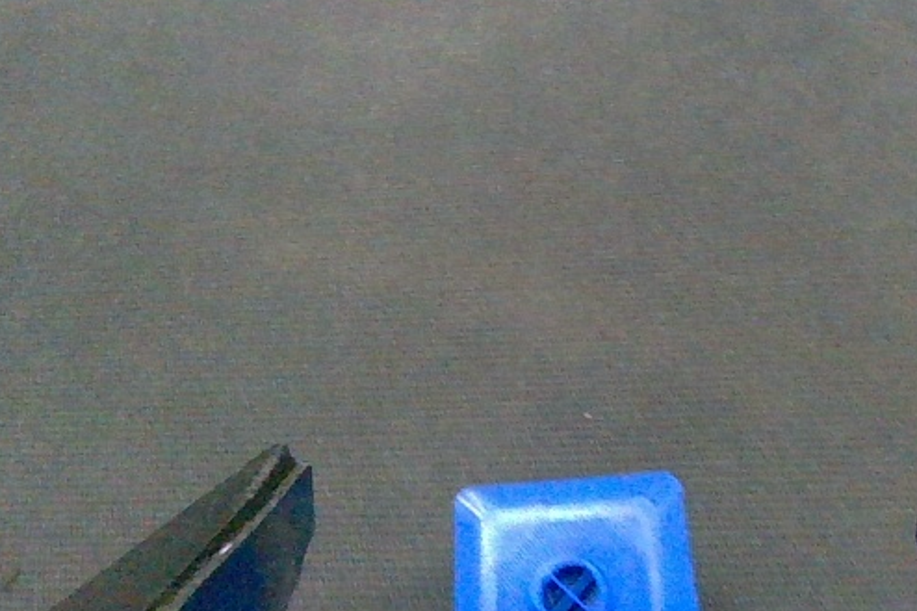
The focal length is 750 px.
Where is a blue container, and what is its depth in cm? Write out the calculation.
Location: (574, 593)
Opposite edges: (454, 598), (694, 593)
Apparent size = √((694 − 454)² + (598 − 593)²) = 240 px
True size ≈ 4.4 cm
Distance = focal length × true size ÷ apparent size = 750 × 4.4 ÷ 240 = 13.8 cm
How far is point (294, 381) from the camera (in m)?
0.235
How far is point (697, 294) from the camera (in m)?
0.244
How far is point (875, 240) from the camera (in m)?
0.252
